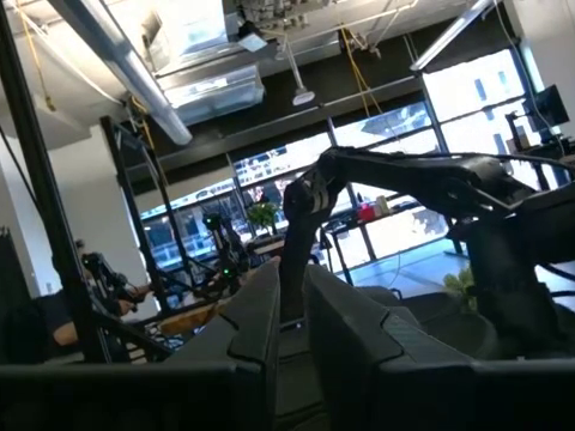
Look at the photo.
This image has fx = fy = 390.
### Say the depth of point (115, 321). A rough figure will do.
approximately 0.7m

### Taking depth into account, what's the distance between point (247, 74) and point (115, 321)? A rough figure will do.
approximately 3.2m

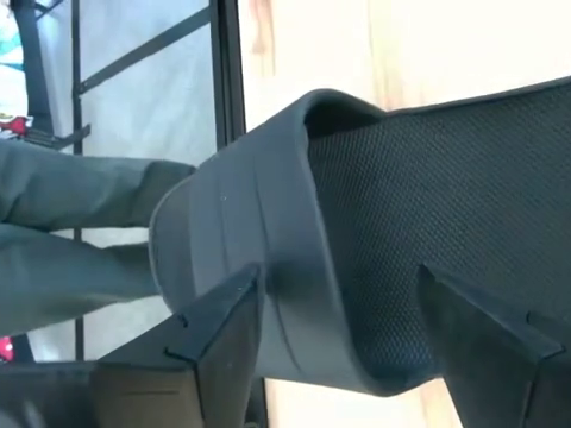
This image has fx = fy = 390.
### Say the depth of point (307, 36). A rough figure will do.
approximately 0.2m

### Taking depth into account, what's the distance between point (224, 244) and point (529, 367)? A rough figure will do.
approximately 0.1m

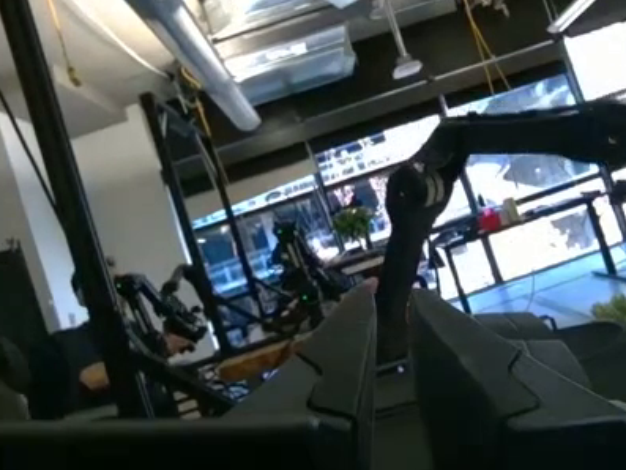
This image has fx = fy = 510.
### Say the depth of point (516, 207). A rough figure will do.
approximately 3.7m

### Taking depth into account, what's the distance between point (18, 224) and point (566, 11)? A rough figure will do.
approximately 4.2m

